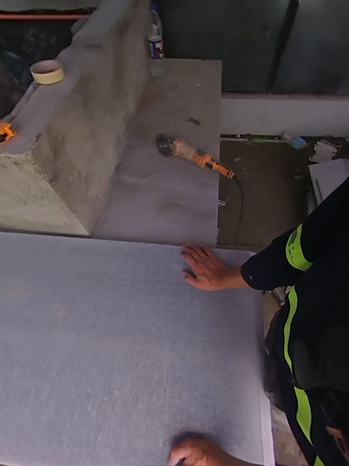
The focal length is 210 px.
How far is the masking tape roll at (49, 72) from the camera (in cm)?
63.5
